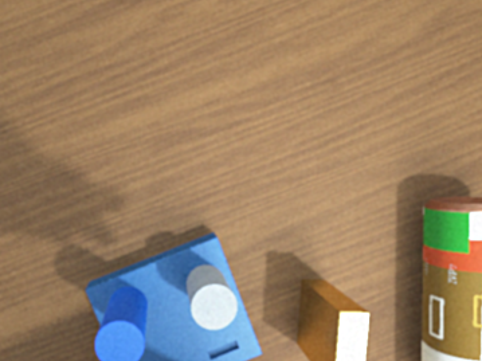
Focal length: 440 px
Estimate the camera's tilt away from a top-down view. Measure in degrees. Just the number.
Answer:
11
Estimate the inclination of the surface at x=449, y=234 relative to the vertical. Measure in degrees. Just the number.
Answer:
30
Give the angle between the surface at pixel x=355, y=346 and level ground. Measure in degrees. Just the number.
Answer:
0
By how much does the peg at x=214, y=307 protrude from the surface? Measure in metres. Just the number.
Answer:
0.045
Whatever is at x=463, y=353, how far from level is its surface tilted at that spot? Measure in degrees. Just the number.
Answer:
38
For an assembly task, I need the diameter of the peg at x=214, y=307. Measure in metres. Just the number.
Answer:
0.026
